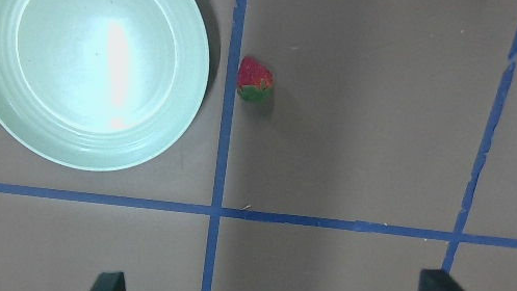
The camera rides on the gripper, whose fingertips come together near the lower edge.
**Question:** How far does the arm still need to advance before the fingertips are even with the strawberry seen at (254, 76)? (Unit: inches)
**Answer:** 10.1 in.

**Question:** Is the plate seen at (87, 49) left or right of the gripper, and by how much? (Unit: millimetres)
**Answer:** 144 mm left.

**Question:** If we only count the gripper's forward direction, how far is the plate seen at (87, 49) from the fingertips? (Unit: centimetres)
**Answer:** 27.2 cm.

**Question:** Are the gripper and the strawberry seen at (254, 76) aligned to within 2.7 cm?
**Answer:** No.

